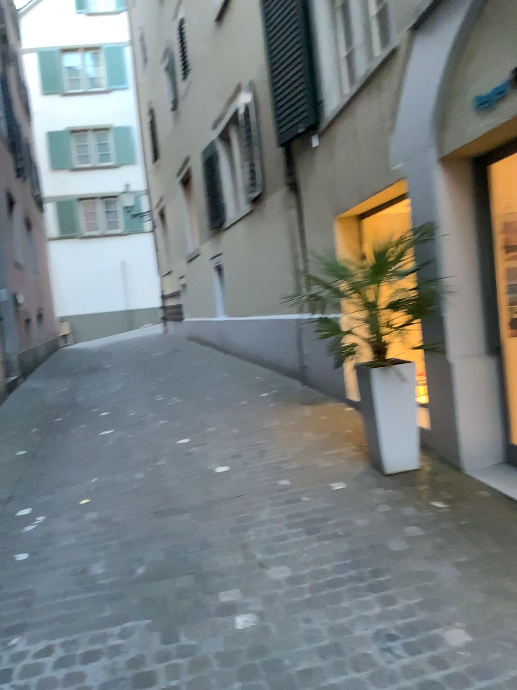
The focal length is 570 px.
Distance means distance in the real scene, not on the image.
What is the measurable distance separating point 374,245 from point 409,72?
1.09 meters

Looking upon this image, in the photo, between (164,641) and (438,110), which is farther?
(438,110)

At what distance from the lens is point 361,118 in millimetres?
4352

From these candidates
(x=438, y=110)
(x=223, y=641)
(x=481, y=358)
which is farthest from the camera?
(x=481, y=358)

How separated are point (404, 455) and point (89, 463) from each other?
96.1 inches

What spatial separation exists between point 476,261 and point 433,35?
1.37 metres

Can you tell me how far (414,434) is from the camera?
3750 mm

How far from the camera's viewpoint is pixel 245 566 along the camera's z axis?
8.99ft

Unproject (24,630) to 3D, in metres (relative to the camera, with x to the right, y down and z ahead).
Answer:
(-0.98, 1.23, 2.41)

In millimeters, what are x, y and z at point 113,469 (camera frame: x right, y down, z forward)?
(-1097, 1000, 4363)

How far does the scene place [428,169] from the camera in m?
3.65

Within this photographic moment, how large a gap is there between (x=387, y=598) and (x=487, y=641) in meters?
0.43

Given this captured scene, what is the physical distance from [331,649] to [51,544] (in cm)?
178

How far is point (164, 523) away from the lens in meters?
3.31

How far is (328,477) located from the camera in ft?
12.4

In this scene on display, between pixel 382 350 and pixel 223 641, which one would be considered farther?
pixel 382 350

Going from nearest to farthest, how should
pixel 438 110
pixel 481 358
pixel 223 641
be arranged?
pixel 223 641, pixel 438 110, pixel 481 358

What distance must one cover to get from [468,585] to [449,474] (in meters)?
1.24

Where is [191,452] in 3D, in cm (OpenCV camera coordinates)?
(-53, 93, 461)

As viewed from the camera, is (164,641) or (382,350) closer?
(164,641)

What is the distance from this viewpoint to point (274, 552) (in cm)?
284

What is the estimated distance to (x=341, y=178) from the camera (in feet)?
15.5

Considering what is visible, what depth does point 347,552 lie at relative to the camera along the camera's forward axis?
277 centimetres
